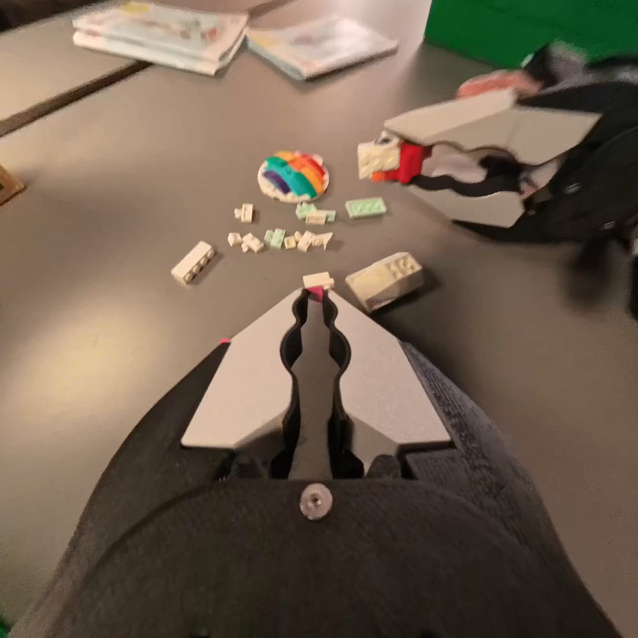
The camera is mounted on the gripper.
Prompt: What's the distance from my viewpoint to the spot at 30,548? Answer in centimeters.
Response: 12.3 cm

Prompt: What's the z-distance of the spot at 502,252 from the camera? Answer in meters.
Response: 0.224 m

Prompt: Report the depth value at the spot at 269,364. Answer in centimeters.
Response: 8.6 cm

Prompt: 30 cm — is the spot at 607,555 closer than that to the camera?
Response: yes

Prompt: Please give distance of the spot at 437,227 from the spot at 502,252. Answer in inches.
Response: 2.2 in

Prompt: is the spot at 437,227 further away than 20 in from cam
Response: no

